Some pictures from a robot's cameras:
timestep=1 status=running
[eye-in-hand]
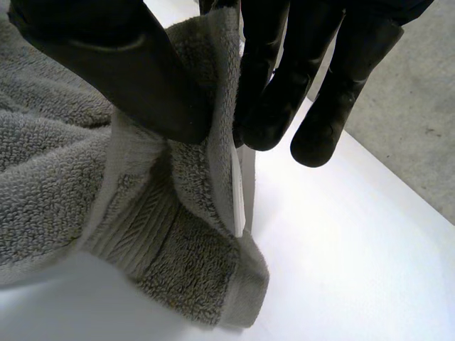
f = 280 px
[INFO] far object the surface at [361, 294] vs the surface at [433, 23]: the surface at [433, 23]
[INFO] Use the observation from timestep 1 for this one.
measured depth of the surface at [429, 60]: 52.0 cm
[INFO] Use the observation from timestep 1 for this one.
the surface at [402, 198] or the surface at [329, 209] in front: the surface at [329, 209]
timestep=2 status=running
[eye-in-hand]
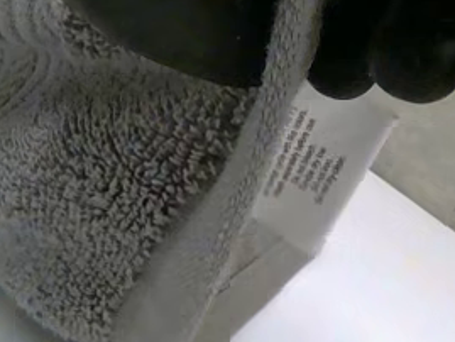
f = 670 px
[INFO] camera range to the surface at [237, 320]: 32.0 cm
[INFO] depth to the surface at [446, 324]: 43.2 cm
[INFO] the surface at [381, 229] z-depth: 52.4 cm
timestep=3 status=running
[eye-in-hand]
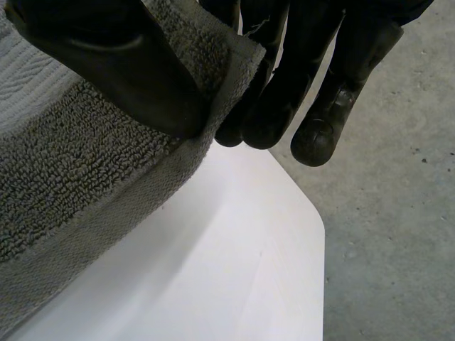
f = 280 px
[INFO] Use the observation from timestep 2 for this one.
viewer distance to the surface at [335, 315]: 37.2 cm
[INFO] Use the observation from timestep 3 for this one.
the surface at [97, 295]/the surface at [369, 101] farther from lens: the surface at [369, 101]
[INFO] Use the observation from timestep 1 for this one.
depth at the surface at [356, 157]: 54.1 cm
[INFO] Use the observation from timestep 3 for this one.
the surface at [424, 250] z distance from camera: 54.5 cm
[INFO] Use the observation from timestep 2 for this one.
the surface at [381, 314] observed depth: 40.0 cm
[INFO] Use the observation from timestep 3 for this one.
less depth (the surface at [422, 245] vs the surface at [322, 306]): the surface at [322, 306]
